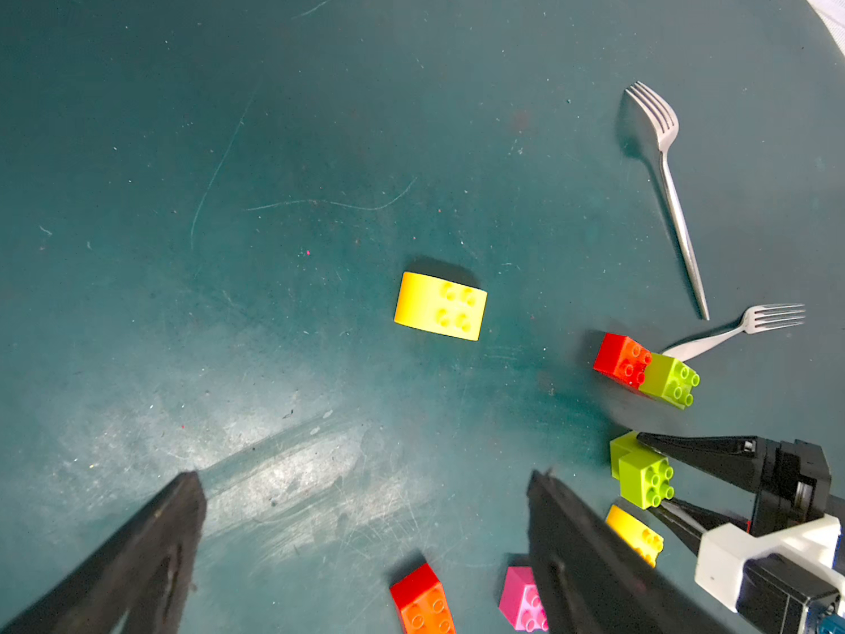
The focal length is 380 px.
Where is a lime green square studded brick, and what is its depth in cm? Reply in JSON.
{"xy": [670, 382], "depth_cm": 29.7}
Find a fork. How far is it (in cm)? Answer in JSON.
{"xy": [659, 111], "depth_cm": 31.0}
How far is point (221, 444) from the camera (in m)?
0.22
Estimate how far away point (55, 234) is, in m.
0.18
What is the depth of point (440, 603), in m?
0.26
